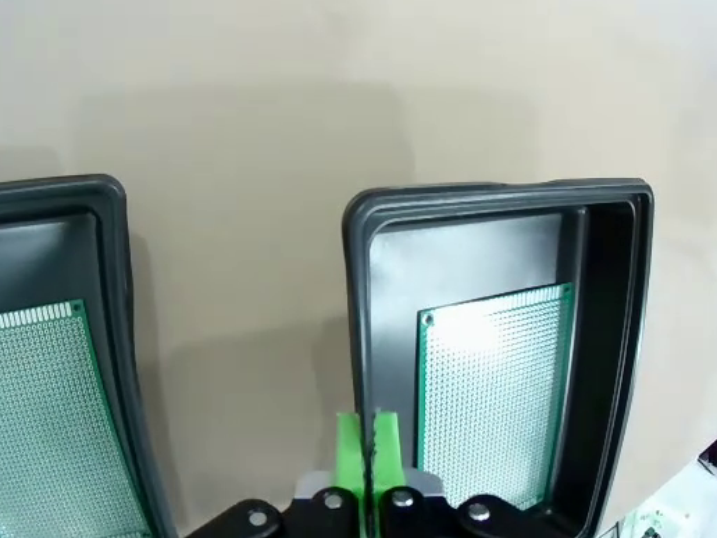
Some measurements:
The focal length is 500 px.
Input: Please tell me the depth of the spot at [455, 537] as seen from the camera. I need it in metres. Answer in a sentence.
Output: In camera coordinates, the spot at [455, 537] has a depth of 0.095 m.
Input: Please tell me the depth of the spot at [435, 256] as seen from the camera. I need it in metres. Answer in a sentence.
Output: In camera coordinates, the spot at [435, 256] has a depth of 0.155 m.
Input: Please tell me the depth of the spot at [552, 477] as seen from the camera. I need it in metres. Answer in a sentence.
Output: In camera coordinates, the spot at [552, 477] has a depth of 0.203 m.
Input: Please tell me the depth of the spot at [279, 77] as seen from the camera. I need it in metres. Answer in a sentence.
Output: In camera coordinates, the spot at [279, 77] has a depth of 0.199 m.
Input: Please tell me the depth of the spot at [538, 245] as seen from the camera. I need it in metres. Answer in a sentence.
Output: In camera coordinates, the spot at [538, 245] has a depth of 0.169 m.
Input: Please tell me the depth of the spot at [505, 285] as seen from the camera. I need it in metres. Answer in a sentence.
Output: In camera coordinates, the spot at [505, 285] has a depth of 0.167 m.
Input: Can you estimate how far the spot at [538, 245] is from the spot at [455, 537], in metres? Answer in a sentence.
Output: Taking depth into account, the spot at [455, 537] and the spot at [538, 245] are 0.108 m apart.
Input: Looking at this photo, what's the depth of the spot at [298, 155], in metres? Answer in a sentence.
Output: The spot at [298, 155] has a depth from the camera of 0.209 m.
